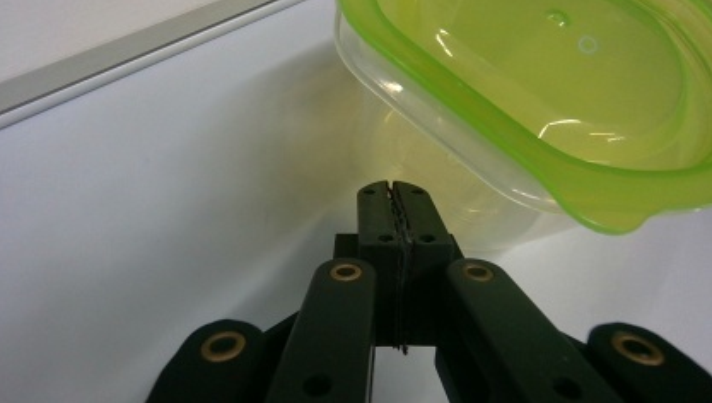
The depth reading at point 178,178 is 0.116 metres.
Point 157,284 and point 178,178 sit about 0.034 metres from each other.
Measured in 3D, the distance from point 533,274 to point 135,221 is 0.125 metres.
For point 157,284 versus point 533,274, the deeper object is point 533,274.
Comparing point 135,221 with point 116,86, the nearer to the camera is point 135,221.
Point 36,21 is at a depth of 0.118 metres.
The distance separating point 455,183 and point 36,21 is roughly 0.146 metres.
